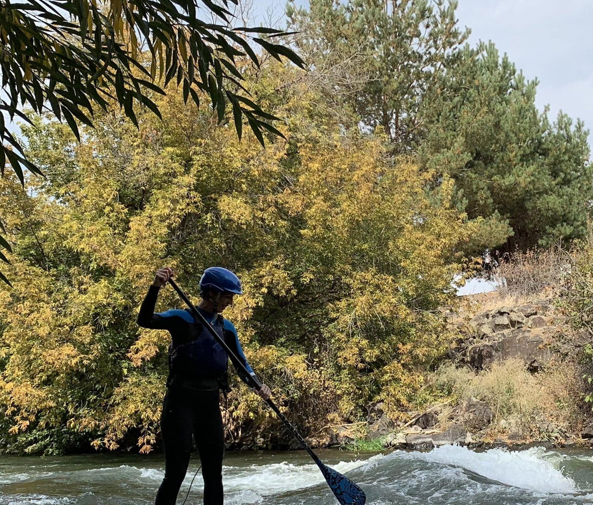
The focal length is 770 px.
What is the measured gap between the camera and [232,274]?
4714mm

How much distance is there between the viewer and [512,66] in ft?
84.9

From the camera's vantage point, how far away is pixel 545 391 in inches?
544

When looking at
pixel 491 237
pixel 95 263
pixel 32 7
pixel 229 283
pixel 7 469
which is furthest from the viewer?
pixel 491 237

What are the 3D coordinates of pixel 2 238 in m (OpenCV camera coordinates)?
(-1.25, -0.06, 3.31)

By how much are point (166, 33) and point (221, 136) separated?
454 inches

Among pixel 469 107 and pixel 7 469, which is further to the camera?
pixel 469 107

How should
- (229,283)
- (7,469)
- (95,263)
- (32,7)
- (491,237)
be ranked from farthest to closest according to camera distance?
(491,237) → (95,263) → (7,469) → (229,283) → (32,7)

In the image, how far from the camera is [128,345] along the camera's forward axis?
47.1 ft

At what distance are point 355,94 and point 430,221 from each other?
8848 mm

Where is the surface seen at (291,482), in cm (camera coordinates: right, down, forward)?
(-5, 268, 884)

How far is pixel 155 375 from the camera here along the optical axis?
1367 centimetres

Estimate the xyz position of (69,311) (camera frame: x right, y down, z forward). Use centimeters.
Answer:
(-399, 104, 1366)

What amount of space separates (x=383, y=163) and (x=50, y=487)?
11.8 metres

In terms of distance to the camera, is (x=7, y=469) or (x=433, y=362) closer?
(x=7, y=469)

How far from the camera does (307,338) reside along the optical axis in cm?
1598

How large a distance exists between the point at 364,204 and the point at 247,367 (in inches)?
444

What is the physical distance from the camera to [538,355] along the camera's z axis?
16.5 metres

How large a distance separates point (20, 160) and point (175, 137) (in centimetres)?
1172

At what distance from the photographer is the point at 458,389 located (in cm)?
1592

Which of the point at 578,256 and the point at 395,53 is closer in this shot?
the point at 578,256

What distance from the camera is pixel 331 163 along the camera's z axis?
52.2 ft

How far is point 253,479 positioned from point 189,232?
6.70m
